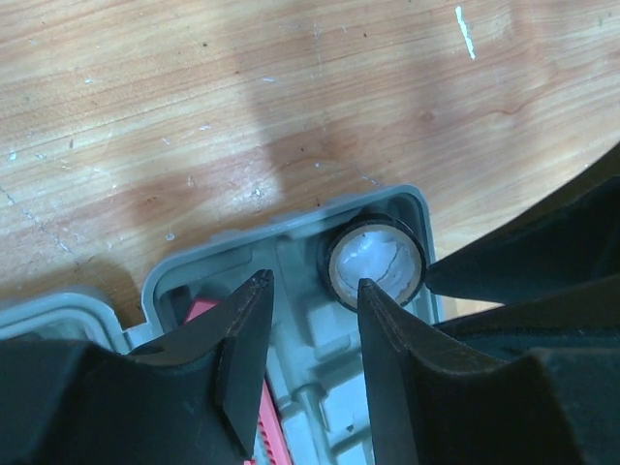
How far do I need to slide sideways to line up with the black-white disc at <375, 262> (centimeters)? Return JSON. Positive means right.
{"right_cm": 2.6}
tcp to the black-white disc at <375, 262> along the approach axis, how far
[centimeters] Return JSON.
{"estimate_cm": 1.6}
